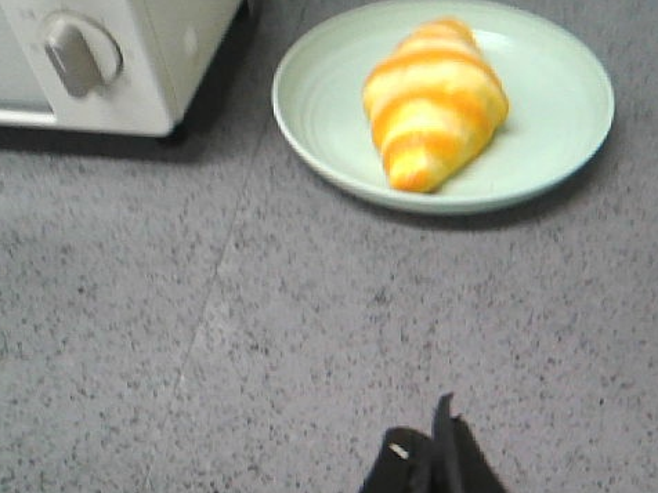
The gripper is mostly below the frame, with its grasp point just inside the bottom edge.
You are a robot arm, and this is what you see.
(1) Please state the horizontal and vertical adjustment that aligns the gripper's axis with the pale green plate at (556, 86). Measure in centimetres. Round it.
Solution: 8 centimetres right, 4 centimetres up
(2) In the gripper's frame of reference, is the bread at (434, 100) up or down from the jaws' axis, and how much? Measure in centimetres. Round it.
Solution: 4 centimetres up
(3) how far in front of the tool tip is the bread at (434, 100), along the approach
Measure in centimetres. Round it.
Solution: ~28 centimetres
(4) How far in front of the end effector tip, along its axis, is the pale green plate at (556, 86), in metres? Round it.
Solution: ~0.35 metres
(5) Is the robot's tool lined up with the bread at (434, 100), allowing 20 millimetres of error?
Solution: No
